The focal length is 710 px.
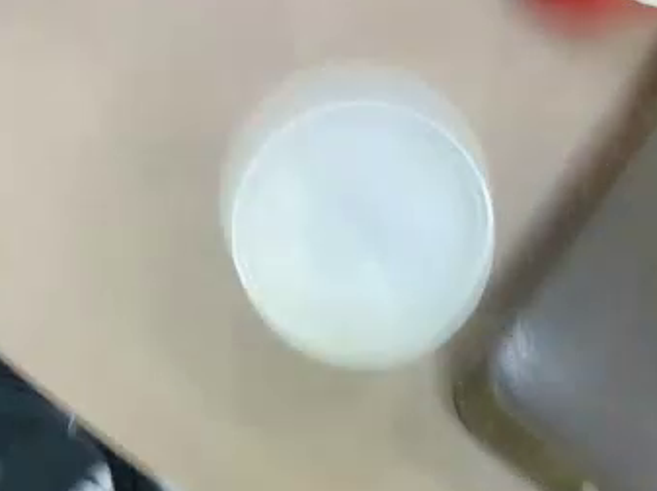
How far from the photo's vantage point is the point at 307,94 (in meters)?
0.34

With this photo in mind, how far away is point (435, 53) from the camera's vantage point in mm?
344

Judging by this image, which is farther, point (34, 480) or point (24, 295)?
point (34, 480)

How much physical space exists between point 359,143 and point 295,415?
13.7 cm

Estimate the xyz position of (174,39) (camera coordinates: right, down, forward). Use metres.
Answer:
(-0.078, -0.104, 0.342)

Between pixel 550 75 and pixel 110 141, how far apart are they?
22.4 cm

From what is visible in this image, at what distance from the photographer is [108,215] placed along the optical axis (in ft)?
1.13

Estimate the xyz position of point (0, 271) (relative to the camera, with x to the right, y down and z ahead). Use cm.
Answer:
(-17.2, 1.0, 34.5)

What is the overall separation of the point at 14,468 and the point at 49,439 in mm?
40

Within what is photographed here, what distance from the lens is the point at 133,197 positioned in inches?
13.55

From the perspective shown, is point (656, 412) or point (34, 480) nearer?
point (656, 412)

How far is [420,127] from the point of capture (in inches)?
12.25

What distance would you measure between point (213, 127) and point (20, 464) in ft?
1.01

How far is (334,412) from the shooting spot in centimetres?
34.6

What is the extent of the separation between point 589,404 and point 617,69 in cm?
17.8

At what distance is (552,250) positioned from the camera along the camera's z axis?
0.34m

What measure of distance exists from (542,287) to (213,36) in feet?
0.68

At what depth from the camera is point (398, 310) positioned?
1.055ft

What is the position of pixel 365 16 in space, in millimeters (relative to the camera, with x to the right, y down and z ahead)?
(17, -115, 343)

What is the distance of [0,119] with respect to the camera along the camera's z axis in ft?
1.12

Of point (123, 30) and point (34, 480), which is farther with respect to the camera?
point (34, 480)
